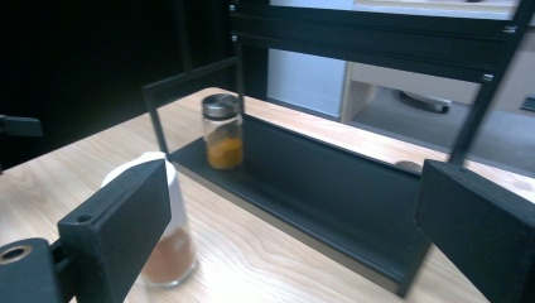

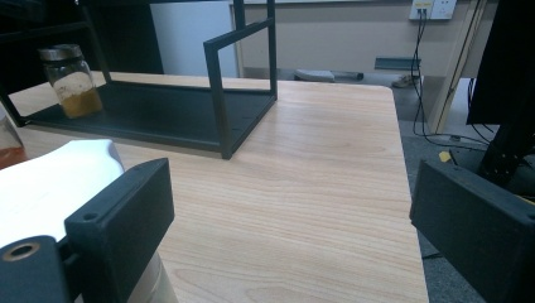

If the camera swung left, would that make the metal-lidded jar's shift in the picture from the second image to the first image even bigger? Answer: Yes.
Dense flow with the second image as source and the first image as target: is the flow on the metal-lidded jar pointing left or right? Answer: Right.
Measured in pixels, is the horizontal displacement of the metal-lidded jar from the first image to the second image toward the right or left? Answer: Left.
